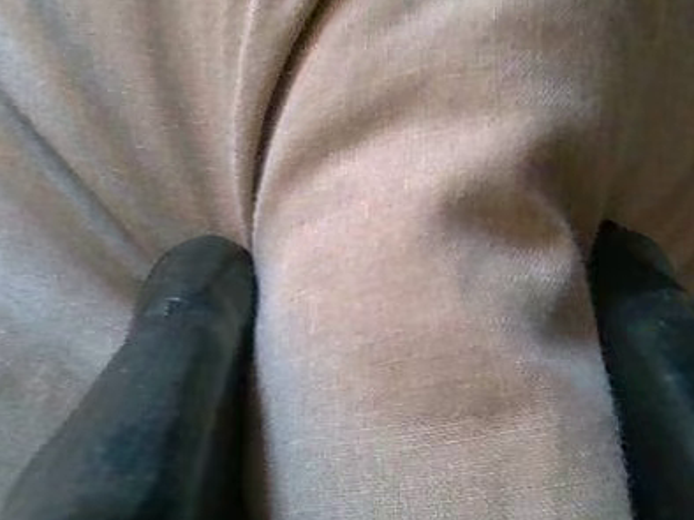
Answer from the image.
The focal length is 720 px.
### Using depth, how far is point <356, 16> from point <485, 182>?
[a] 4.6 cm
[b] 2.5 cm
b

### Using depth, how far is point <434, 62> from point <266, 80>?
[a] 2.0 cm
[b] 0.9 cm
a

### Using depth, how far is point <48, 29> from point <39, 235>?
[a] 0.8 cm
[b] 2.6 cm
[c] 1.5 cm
b

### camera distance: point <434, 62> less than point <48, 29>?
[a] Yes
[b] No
a

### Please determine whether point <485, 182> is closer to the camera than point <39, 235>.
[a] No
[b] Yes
b

